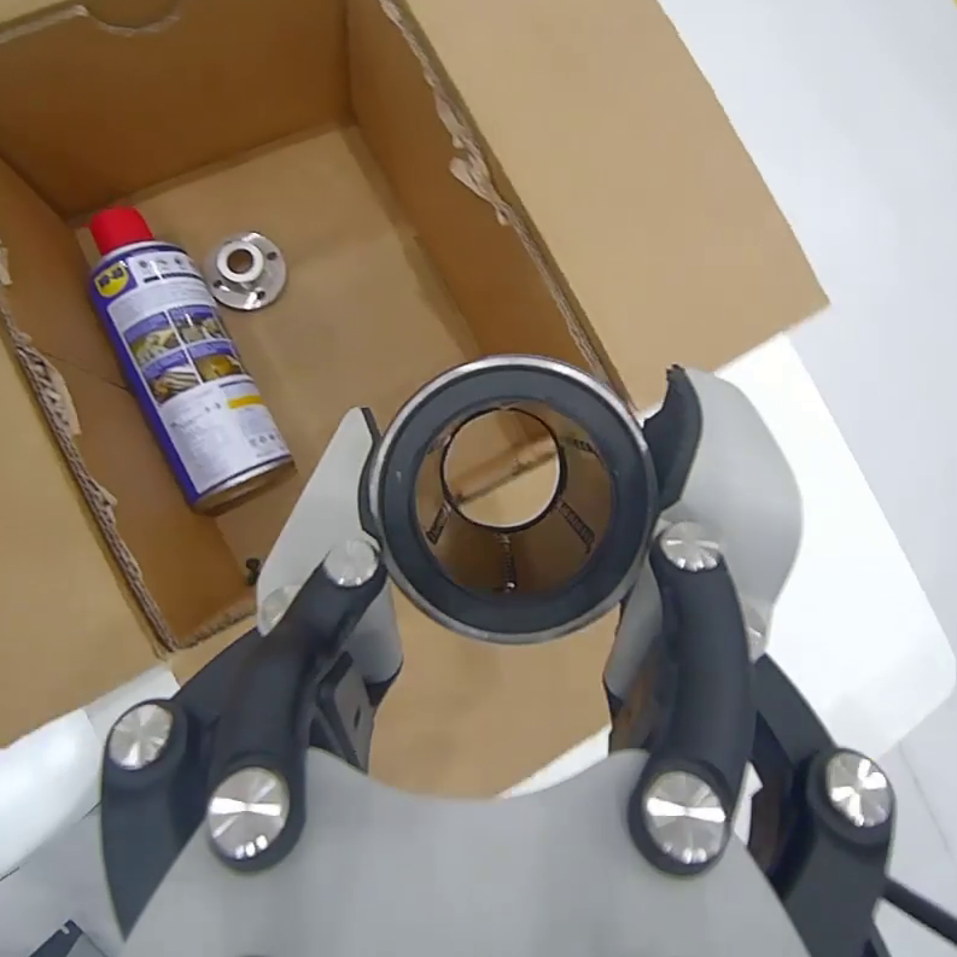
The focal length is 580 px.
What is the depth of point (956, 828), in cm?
114.1
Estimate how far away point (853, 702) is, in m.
0.458
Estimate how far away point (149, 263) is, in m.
0.338
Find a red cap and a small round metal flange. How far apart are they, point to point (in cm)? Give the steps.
Red cap: at (121, 229), depth ≈ 35.1 cm
Small round metal flange: at (246, 270), depth ≈ 39.9 cm
Gap in the image plane ≈ 6.1 cm
Depth gap = 39.9 − 35.1 = 4.8 cm
Straight-line distance = √(gap in the image plane² + depth gap²) = √(6.1² + 4.8²) = 7.8 cm
